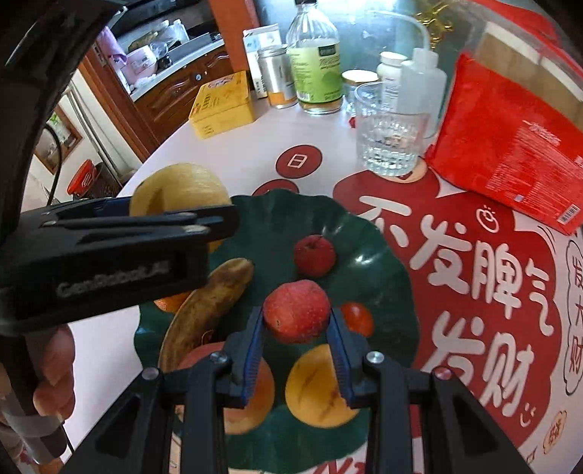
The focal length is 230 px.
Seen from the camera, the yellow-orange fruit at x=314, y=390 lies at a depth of 0.11 metres.
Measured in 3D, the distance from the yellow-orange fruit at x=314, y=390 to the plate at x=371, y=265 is 0.11 metres.
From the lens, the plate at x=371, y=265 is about 0.18 metres away.
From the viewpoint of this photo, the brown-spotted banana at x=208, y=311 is 0.16 metres away.
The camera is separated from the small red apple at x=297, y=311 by 0.10 metres.
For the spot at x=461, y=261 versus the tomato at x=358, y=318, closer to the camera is the tomato at x=358, y=318.
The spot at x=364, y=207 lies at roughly 0.23 metres from the camera.
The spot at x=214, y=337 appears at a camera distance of 0.18 metres.
